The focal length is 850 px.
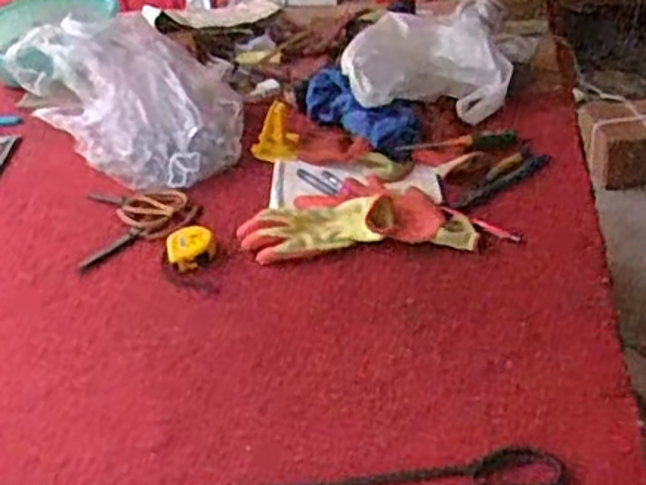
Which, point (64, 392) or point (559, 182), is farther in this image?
point (559, 182)

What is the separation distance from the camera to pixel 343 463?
93.0 centimetres

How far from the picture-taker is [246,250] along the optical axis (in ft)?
4.079

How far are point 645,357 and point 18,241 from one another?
1547 mm

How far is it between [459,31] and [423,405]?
0.806m

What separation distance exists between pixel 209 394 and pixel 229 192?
437 mm

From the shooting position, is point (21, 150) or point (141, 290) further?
point (21, 150)

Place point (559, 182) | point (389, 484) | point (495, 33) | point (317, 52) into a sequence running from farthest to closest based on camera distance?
1. point (317, 52)
2. point (495, 33)
3. point (559, 182)
4. point (389, 484)

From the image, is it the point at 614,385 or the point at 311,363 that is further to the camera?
the point at 311,363

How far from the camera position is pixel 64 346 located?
114.3 centimetres

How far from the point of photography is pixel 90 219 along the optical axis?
137.1 centimetres

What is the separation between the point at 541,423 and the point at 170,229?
0.641 m

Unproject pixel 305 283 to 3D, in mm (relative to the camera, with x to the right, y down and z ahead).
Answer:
(-23, 55, 1187)

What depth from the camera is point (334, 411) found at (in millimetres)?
994

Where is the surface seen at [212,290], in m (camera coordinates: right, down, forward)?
(-0.152, 0.065, 1.210)

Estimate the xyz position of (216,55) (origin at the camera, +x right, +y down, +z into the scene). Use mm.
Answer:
(-218, -384, 1739)

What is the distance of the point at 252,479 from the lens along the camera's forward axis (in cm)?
93.6

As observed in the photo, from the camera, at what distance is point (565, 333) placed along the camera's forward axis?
1.052 meters

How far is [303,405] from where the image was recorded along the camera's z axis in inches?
39.82

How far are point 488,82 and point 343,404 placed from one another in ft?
2.489

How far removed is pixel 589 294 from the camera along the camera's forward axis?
1.088 meters

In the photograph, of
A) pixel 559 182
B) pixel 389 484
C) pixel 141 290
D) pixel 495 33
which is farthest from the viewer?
pixel 495 33

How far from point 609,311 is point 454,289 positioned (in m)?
0.207
